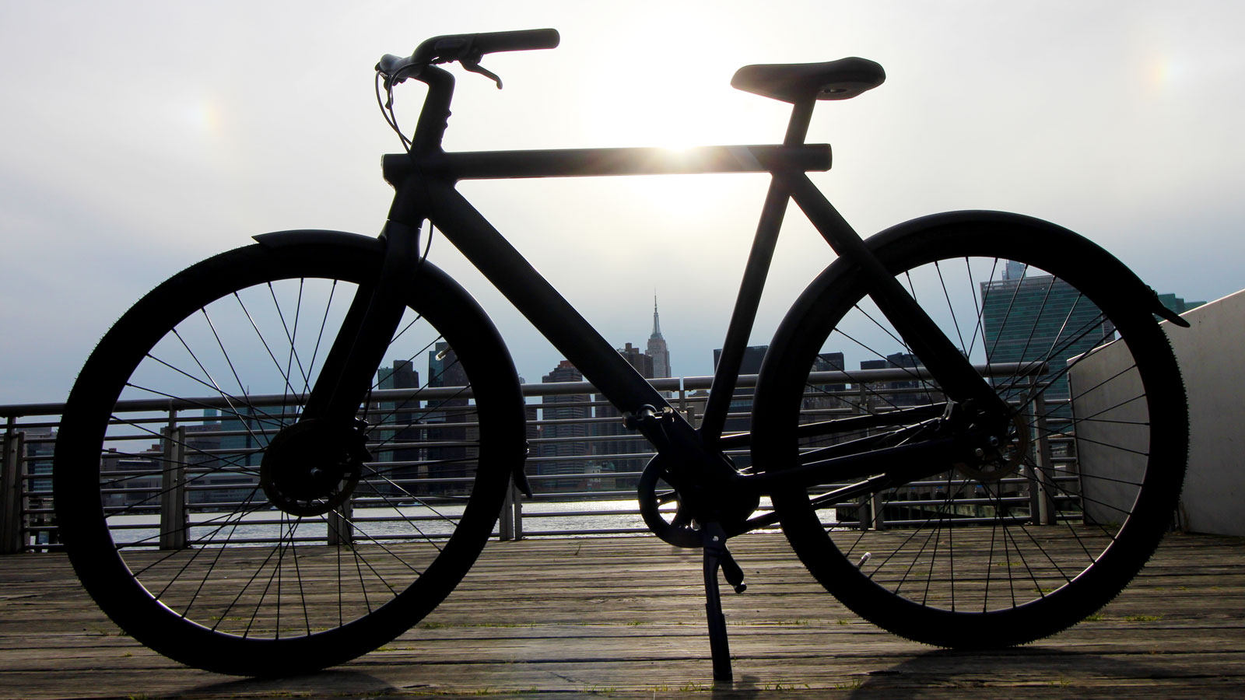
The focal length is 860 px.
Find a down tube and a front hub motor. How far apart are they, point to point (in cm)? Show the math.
Down tube: at (539, 300), depth ≈ 139.1 cm
Front hub motor: at (313, 467), depth ≈ 130.6 cm
Offset in the image plane ≈ 42.3 cm
Depth offset = 139.1 - 130.6 = 8.5 cm
Distance = sqrt(offset in the image plane^2 + depth offset^2) = sqrt(42.3^2 + 8.5^2) = 43.1 cm
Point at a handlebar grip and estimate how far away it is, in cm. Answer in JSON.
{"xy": [517, 40], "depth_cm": 139.0}
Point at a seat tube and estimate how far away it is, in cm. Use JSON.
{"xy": [752, 287], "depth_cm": 140.6}
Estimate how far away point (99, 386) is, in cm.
128.3
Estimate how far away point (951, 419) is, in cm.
139.0
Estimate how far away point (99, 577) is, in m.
1.272
